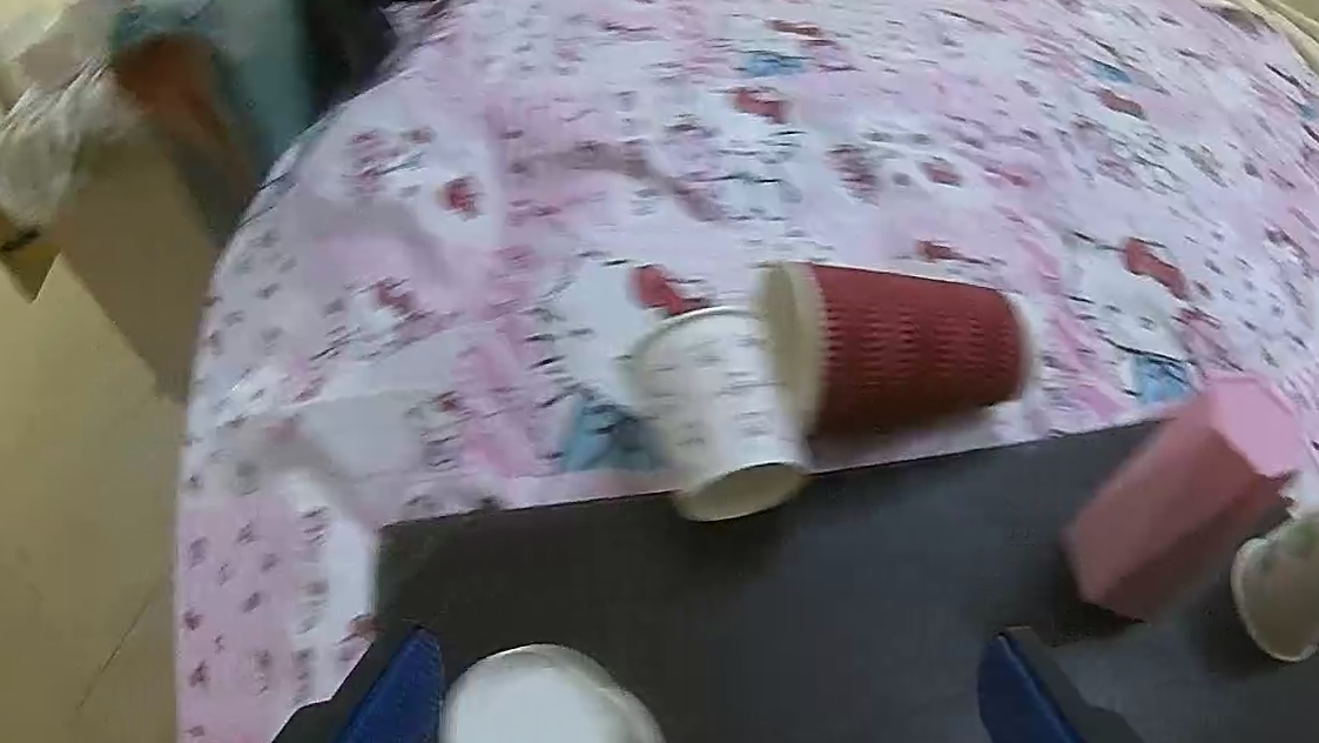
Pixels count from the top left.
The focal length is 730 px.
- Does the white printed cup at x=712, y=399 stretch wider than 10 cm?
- no
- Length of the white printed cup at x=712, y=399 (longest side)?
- roughly 8.9 cm
